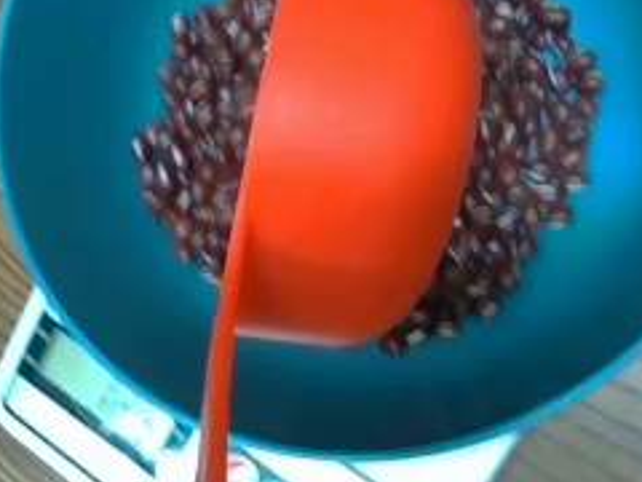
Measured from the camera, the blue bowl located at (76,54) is 8.8in away.
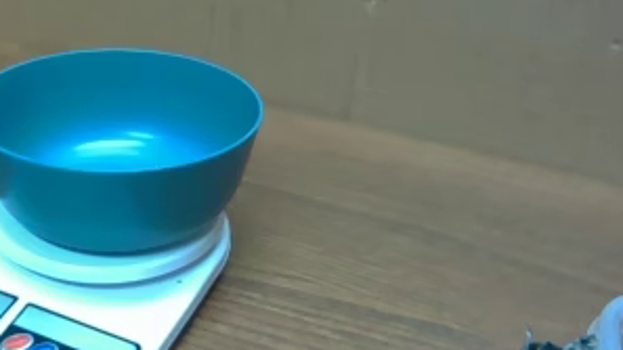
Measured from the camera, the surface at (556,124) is 24.0in away.
